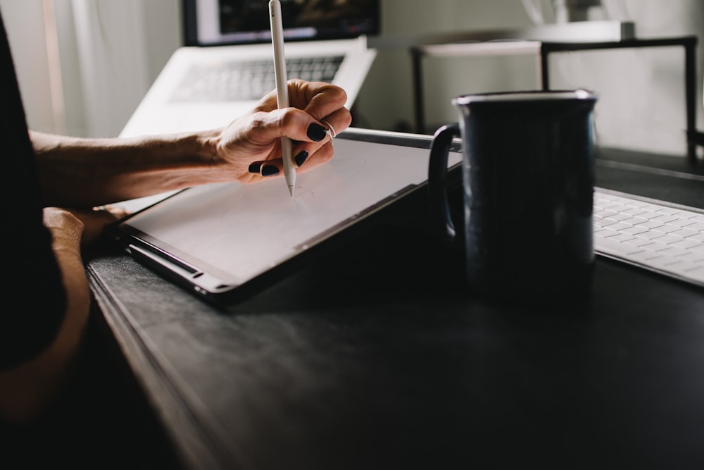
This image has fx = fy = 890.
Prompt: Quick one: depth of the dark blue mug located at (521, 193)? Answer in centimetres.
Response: 51.8

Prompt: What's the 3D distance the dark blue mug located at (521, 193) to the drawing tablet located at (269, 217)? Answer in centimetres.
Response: 20.8

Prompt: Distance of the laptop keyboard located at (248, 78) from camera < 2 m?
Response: yes

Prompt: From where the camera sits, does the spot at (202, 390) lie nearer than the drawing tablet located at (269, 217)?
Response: yes

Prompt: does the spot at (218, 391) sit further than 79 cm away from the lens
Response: no

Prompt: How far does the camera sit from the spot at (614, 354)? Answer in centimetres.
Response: 48.8

